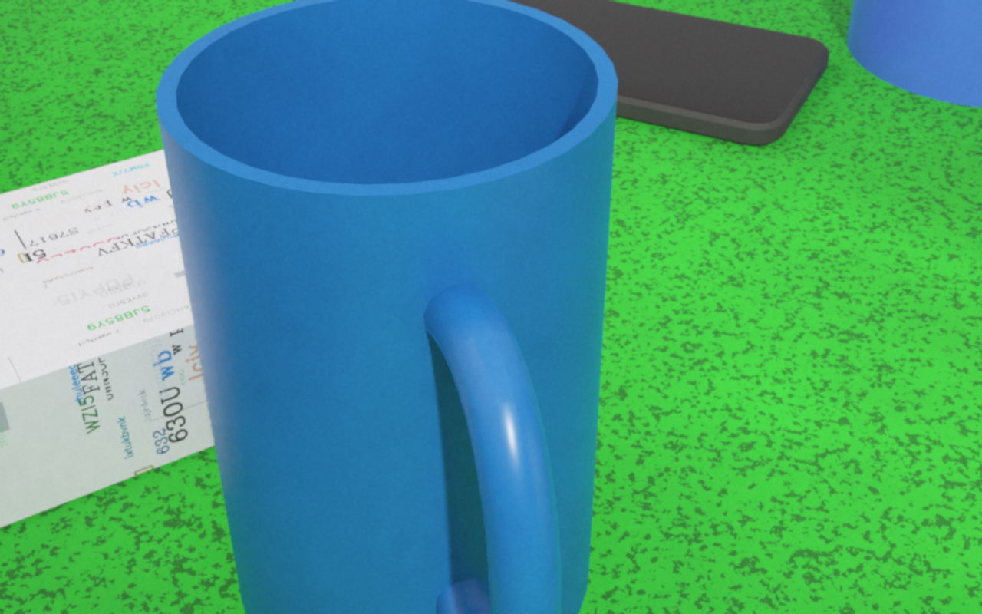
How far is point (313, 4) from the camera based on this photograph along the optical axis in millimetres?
228

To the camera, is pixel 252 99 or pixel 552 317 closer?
pixel 552 317

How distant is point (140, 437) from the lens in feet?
0.933

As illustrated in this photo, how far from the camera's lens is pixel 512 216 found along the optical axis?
0.183m

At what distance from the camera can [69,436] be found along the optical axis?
0.898ft

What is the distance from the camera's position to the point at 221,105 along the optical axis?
0.222m

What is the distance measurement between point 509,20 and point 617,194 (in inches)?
6.53

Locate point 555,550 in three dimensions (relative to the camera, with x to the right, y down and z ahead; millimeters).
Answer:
(9, 33, 174)

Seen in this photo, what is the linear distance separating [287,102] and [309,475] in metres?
0.070

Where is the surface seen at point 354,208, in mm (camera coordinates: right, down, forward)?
(-19, -13, 176)

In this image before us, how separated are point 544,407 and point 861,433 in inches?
4.74

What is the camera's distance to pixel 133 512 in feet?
0.921

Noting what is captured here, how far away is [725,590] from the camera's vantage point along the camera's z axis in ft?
0.860

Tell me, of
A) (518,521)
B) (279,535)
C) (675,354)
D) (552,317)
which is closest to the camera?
(518,521)

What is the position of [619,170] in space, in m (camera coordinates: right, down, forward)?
(0.040, -0.042, 0.400)

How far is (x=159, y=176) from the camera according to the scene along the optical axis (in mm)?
326

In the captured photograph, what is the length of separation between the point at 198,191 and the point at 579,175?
56 millimetres

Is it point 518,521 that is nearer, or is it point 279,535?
point 518,521

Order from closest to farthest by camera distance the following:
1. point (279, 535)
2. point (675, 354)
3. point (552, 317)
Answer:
point (552, 317)
point (279, 535)
point (675, 354)

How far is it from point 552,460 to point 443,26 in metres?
0.080

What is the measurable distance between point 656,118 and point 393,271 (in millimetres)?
254

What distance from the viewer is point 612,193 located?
38.9 cm
